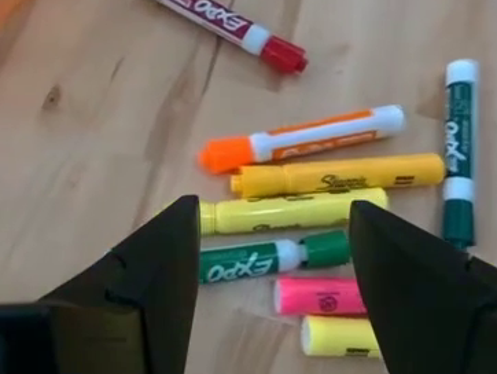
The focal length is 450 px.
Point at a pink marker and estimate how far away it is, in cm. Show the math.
Pixel: (305, 294)
Opposite edges: (319, 278), (319, 314)
Apparent span = 314 - 278 = 36 px
Physical span ~ 1.7 cm
Depth = focal length * physical span / apparent span = 450 * 1.7 / 36 = 21.2 cm
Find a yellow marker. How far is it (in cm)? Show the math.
Pixel: (402, 171)
Opposite edges: (230, 183), (444, 168)
Apparent span = sqrt((444 - 230)**2 + (183 - 168)**2) = 215 px
Physical span ~ 12.4 cm
Depth = focal length * physical span / apparent span = 450 * 12.4 / 215 = 26.0 cm
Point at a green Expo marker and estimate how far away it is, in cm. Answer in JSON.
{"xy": [460, 127], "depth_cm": 26.9}
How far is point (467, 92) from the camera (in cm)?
27.7
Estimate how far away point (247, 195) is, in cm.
24.1
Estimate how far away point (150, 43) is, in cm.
27.9
